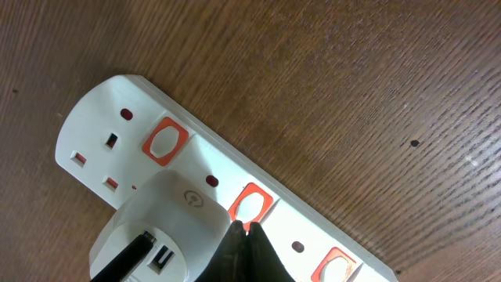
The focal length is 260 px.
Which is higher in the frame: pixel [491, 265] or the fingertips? the fingertips
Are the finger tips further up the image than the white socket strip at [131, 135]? no
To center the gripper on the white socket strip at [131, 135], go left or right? left
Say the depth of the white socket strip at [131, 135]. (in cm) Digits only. 12.9
